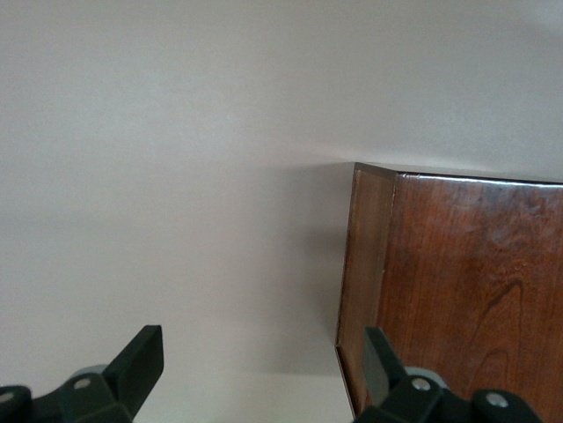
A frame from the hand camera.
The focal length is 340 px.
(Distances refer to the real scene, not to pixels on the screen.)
The direct distance between the spot at (288, 251) and the spot at (429, 314) works out to 10.5 in.
Between the spot at (429, 314) and the spot at (314, 193), the greater distance from the camera belongs to the spot at (314, 193).
The camera is separated from the spot at (288, 251) by 23.8 in.
Checking the spot at (380, 124) against the spot at (412, 299), the farther from the camera turns out to be the spot at (380, 124).
The distance from the camera to the spot at (165, 300) is 24.5 in.
